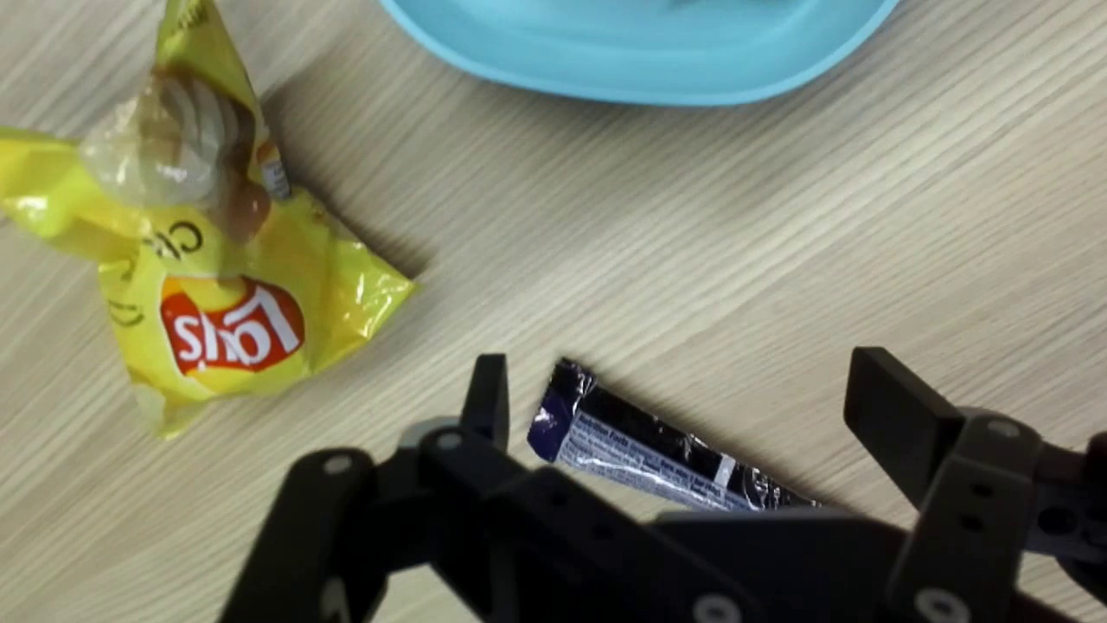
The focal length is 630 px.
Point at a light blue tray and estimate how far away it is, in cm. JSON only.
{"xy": [675, 53], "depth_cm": 22.9}
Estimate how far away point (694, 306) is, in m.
0.268
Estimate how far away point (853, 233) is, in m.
0.251
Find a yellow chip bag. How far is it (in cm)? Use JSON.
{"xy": [247, 291], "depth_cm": 21.1}
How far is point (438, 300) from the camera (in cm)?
27.5
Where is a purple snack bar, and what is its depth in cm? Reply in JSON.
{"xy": [593, 433], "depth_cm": 27.0}
